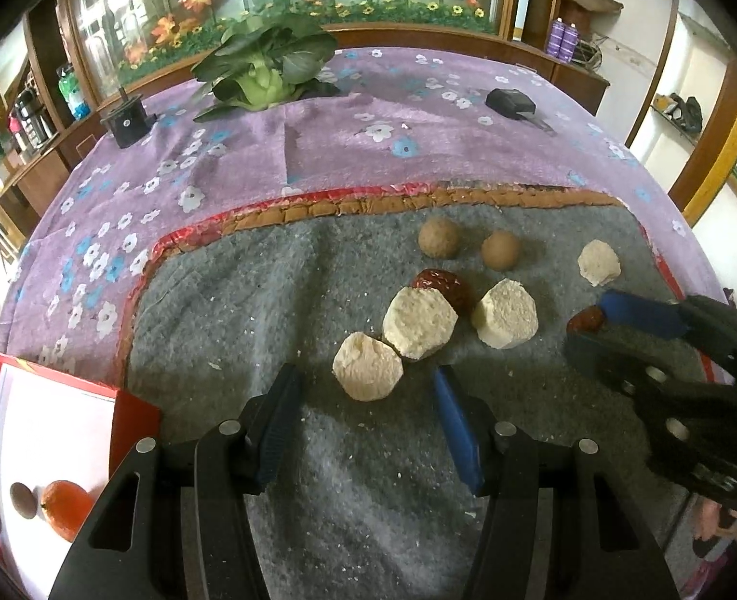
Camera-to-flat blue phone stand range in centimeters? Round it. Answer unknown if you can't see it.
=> unknown
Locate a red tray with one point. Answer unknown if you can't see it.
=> (138, 411)
